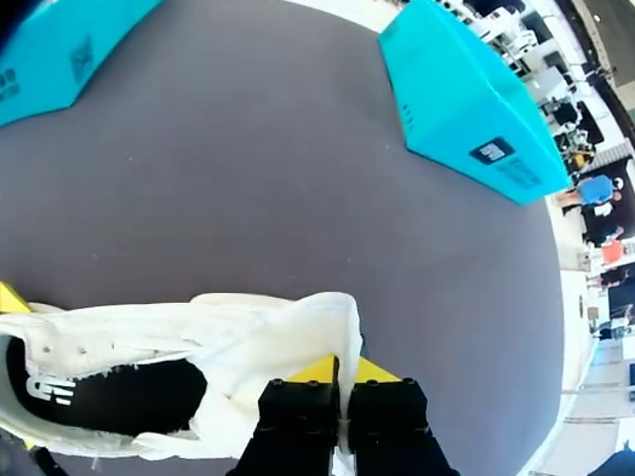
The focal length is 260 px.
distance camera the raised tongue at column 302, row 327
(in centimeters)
around 13.5 cm
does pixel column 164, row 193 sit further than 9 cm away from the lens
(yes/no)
yes
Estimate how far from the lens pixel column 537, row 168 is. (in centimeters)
around 28.6 cm
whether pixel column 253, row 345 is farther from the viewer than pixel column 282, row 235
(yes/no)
no
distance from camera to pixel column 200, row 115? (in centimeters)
around 20.3 cm
